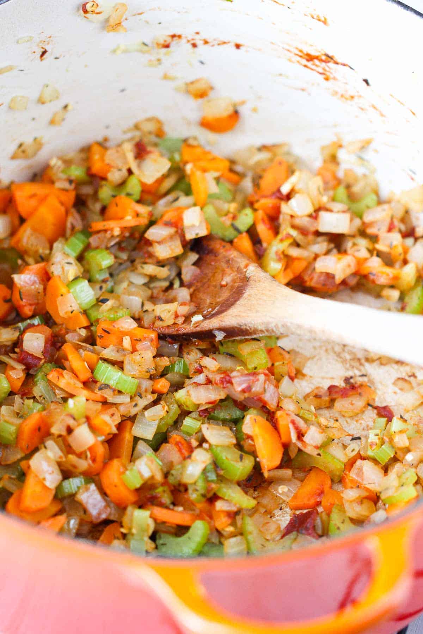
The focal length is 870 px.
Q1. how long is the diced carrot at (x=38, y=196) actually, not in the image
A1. around 1.0 inches

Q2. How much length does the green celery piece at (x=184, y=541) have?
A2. around 0.7 inches

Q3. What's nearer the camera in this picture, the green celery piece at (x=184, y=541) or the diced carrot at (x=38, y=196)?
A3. the green celery piece

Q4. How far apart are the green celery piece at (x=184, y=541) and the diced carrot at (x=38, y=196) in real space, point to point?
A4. around 5.9 inches

